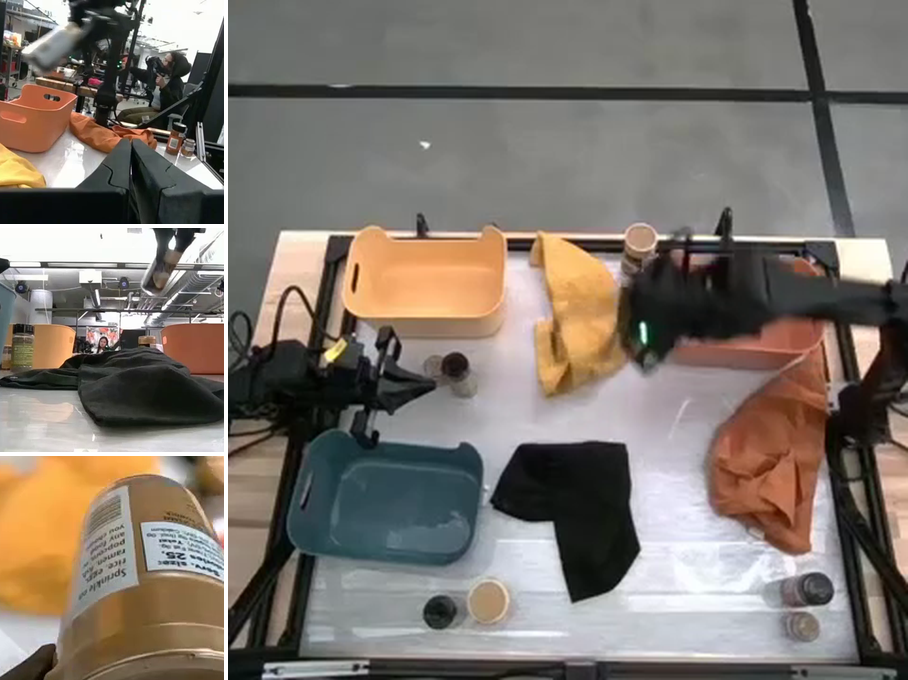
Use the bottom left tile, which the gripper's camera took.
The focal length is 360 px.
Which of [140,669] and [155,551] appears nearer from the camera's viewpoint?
[140,669]

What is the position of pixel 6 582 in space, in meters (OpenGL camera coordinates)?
(-0.096, -0.014, -0.331)

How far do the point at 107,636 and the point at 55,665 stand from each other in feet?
0.06

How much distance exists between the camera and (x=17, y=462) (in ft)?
1.32

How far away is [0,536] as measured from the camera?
33.6cm

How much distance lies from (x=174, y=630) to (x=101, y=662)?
0.02 m

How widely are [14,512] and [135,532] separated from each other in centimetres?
26.7

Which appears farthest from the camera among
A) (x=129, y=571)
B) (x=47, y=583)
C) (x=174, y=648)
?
(x=47, y=583)

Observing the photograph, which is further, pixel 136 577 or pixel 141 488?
pixel 141 488

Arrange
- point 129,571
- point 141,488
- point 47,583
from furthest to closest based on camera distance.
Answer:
point 47,583, point 141,488, point 129,571

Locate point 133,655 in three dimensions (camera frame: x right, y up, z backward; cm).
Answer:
(0.4, -1.7, -6.7)

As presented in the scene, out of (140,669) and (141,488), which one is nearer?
(140,669)

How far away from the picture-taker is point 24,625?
361 millimetres

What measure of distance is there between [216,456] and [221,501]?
0.152 ft

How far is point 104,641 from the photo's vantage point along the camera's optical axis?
73mm

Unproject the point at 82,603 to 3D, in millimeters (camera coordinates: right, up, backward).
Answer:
(-7, -9, -90)

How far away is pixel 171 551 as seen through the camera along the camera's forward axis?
9.3cm

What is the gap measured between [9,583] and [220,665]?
289mm

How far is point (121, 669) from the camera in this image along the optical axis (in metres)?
0.07

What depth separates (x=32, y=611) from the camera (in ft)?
1.17

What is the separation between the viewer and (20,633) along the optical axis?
35.8 centimetres

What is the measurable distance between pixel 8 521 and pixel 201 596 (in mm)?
292

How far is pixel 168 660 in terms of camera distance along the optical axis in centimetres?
6.6
